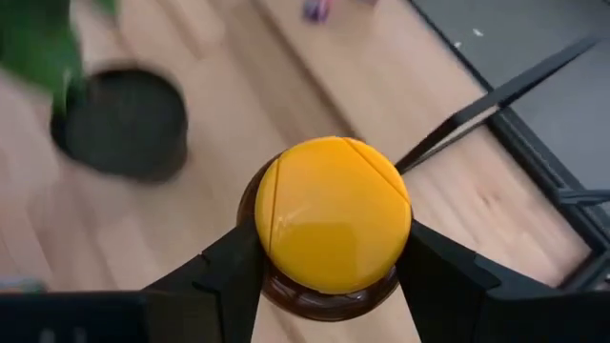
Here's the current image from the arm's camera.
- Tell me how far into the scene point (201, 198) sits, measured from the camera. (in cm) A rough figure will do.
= 37
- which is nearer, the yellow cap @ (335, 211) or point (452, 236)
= yellow cap @ (335, 211)
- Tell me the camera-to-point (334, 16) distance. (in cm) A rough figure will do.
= 44
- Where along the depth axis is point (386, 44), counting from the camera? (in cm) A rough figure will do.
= 44
